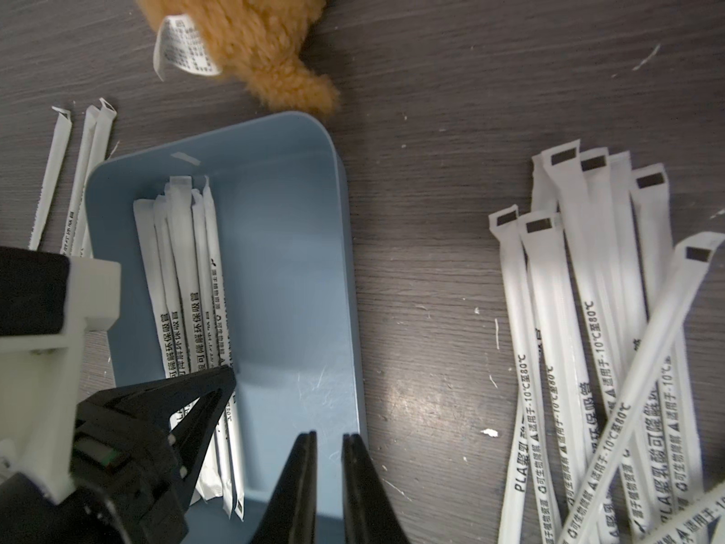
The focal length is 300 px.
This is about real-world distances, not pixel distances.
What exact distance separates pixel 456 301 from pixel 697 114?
12.6cm

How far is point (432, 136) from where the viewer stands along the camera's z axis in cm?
17.3

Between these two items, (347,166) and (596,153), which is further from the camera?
(347,166)

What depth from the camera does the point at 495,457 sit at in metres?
0.186

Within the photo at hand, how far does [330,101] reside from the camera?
0.152 metres

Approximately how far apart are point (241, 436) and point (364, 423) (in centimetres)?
10.8

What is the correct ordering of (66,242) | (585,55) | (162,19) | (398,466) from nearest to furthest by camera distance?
(162,19) → (585,55) → (398,466) → (66,242)

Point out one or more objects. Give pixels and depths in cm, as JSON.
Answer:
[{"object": "straws", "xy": [180, 282], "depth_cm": 21.9}]

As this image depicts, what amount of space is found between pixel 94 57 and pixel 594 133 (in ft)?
1.175

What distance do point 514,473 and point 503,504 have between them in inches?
0.80

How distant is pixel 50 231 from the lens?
278 mm

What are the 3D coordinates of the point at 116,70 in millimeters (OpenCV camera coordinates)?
(-199, -152, 231)

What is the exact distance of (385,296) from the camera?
0.628ft

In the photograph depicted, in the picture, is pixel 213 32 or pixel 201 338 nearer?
pixel 213 32

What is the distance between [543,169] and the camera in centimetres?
16.1

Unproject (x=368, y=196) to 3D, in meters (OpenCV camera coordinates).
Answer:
(0.003, -0.043, 0.186)

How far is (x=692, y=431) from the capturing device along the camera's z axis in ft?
0.513

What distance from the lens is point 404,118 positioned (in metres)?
0.175
